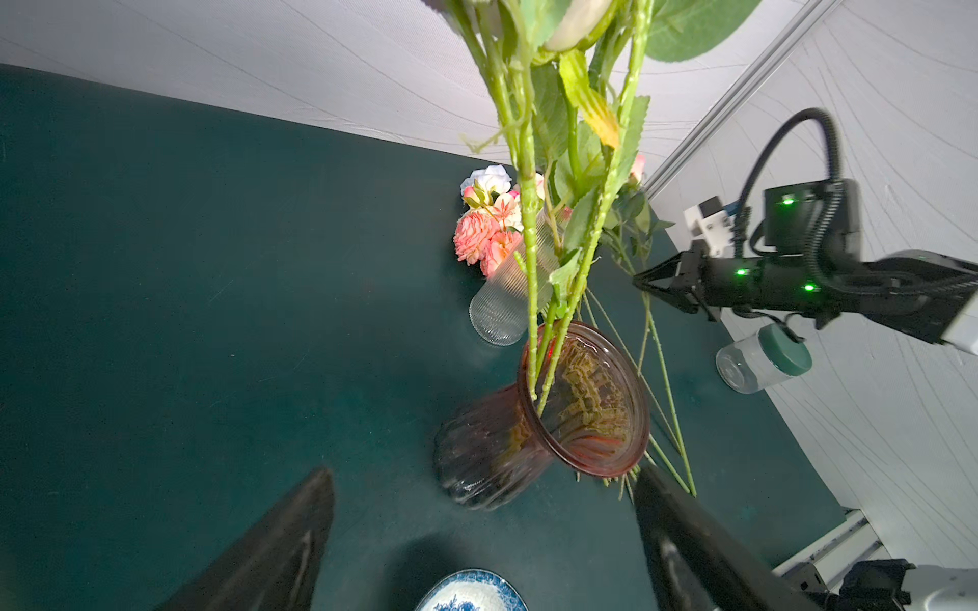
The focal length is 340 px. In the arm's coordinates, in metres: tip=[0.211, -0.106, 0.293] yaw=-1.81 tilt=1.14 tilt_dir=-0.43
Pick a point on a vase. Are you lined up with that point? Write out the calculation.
Vase: at (497, 444)
Spot straight below the gripper: (367, 542)
Error right in the image ≈ 0.074 m
Error up in the image ≈ 0.056 m
Image right, in the arm's axes = (cos(yaw), sin(yaw)) = (cos(-1.81), sin(-1.81)) = (-0.237, -0.972)
Image up, in the arm's axes = (-sin(yaw), cos(yaw)) = (0.972, -0.237)
Move = error right · image right + error up · image up = 0.074 · (-0.237, -0.972) + 0.056 · (0.972, -0.237) = (0.037, -0.085) m
Goal = tip + move = (0.211, -0.106) + (0.037, -0.085) = (0.248, -0.191) m
Distance to move = √(0.037² + (-0.085)²) = 0.093 m
Lined up (within 0.02 m)? 0.093 ≥ 0.02, so no
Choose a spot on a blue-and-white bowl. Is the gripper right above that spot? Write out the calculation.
Blue-and-white bowl: at (470, 590)
Spot straight below the gripper: (367, 542)
Error right in the image ≈ 0.088 m
Error up in the image ≈ -0.033 m
Image right, in the arm's axes = (cos(yaw), sin(yaw)) = (cos(-1.81), sin(-1.81)) = (-0.237, -0.972)
Image up, in the arm's axes = (-sin(yaw), cos(yaw)) = (0.972, -0.237)
Move = error right · image right + error up · image up = 0.088 · (-0.237, -0.972) + (-0.033) · (0.972, -0.237) = (-0.053, -0.078) m
Goal = tip + move = (0.211, -0.106) + (-0.053, -0.078) = (0.158, -0.184) m
Distance to move = √((-0.053)² + (-0.078)²) = 0.094 m
Lined up (within 0.02 m)? 0.094 ≥ 0.02, so no
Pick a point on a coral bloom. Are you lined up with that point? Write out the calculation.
Coral bloom: at (494, 253)
Spot straight below the gripper: (367, 542)
Error right in the image ≈ 0.101 m
Error up in the image ≈ 0.304 m
Image right, in the arm's axes = (cos(yaw), sin(yaw)) = (cos(-1.81), sin(-1.81)) = (-0.237, -0.972)
Image up, in the arm's axes = (-sin(yaw), cos(yaw)) = (0.972, -0.237)
Move = error right · image right + error up · image up = 0.101 · (-0.237, -0.972) + 0.304 · (0.972, -0.237) = (0.272, -0.170) m
Goal = tip + move = (0.211, -0.106) + (0.272, -0.170) = (0.483, -0.276) m
Distance to move = √(0.272² + (-0.170)²) = 0.321 m
Lined up (within 0.02 m)? 0.321 ≥ 0.02, so no
